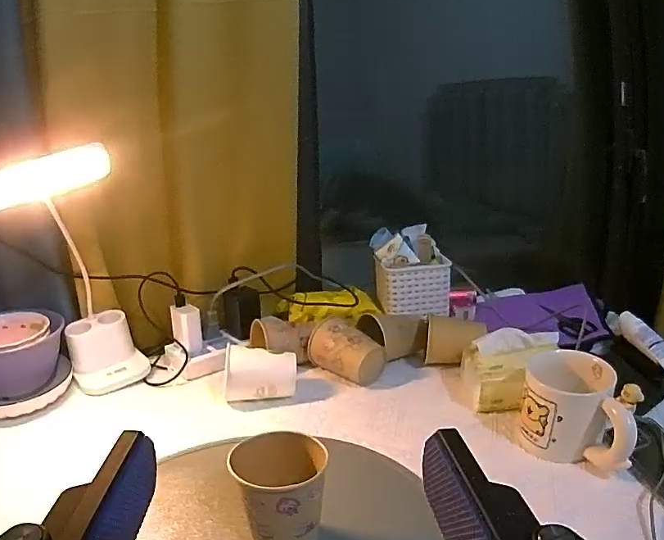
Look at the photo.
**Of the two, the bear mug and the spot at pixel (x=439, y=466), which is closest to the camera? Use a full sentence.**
In the comparison between the bear mug and the spot at pixel (x=439, y=466), the closer to the camera is the spot at pixel (x=439, y=466).

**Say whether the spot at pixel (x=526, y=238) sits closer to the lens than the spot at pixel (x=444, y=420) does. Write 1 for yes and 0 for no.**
0

